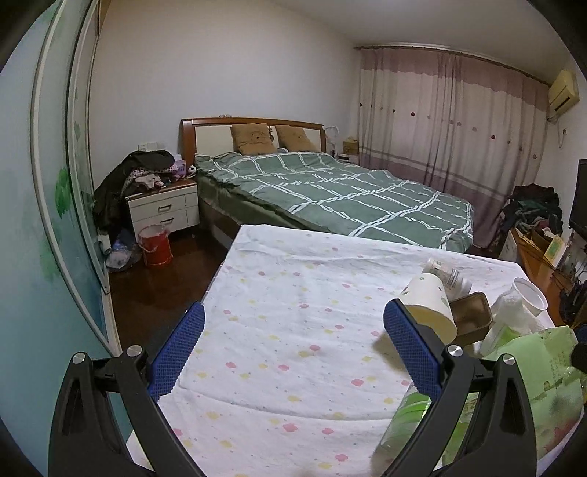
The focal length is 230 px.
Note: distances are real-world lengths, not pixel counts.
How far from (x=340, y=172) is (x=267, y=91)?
4.090 ft

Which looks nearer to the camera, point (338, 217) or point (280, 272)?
point (280, 272)

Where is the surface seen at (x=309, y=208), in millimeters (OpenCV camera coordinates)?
(86, -161, 1072)

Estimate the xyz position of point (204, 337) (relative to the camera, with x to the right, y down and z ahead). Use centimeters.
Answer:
(-8.9, 9.8, 20.5)

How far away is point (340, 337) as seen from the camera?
0.220 meters

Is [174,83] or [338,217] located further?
[174,83]

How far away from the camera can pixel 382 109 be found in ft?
8.731

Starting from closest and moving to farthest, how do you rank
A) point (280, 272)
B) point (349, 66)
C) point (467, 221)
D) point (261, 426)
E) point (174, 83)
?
point (261, 426) < point (280, 272) < point (467, 221) < point (174, 83) < point (349, 66)

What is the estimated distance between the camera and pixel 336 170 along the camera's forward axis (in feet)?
6.809

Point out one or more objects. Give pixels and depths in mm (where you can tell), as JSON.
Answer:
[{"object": "red bucket", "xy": [156, 243], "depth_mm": 1382}, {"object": "small white bottle", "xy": [448, 273], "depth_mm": 264}, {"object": "white plastic cup", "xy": [528, 295]}, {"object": "brown tin", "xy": [471, 316], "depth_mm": 216}, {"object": "green checked quilt", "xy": [330, 190], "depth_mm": 1402}]

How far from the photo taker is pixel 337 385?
16.9cm

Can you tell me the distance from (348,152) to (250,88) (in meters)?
1.882

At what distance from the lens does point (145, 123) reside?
144.6cm

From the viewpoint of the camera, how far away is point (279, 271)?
1.024 ft

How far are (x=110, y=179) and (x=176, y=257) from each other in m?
0.838

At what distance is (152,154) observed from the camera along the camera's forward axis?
1.421m

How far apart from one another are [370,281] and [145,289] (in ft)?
4.725

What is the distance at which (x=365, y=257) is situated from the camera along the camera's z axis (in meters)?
0.342
